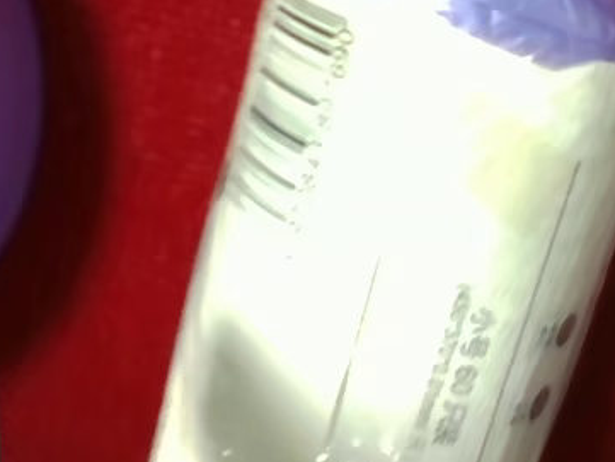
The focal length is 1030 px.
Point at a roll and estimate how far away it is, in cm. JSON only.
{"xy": [454, 92], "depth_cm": 13.7}
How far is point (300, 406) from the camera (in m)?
0.151
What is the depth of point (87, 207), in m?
0.224
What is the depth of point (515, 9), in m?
0.134
